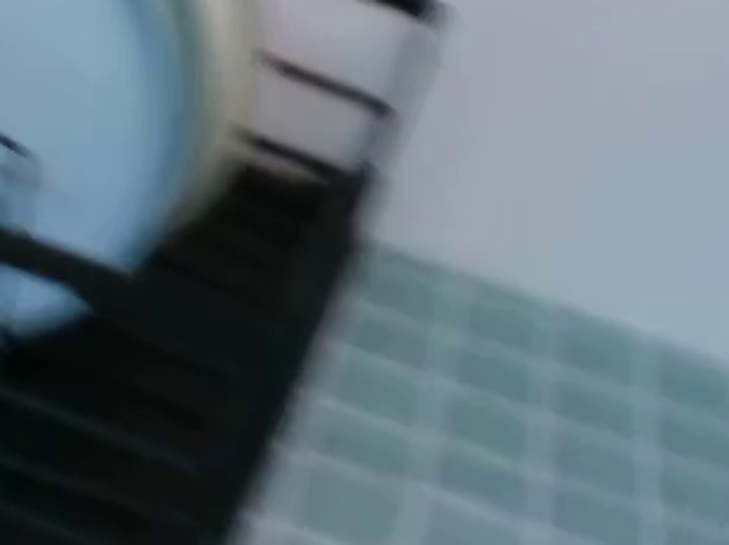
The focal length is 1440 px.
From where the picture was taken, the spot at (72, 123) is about 17.5 in away.
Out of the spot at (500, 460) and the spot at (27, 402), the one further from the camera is the spot at (500, 460).
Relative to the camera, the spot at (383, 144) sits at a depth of 25.0 in.
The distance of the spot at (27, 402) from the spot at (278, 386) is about 4.0 in.
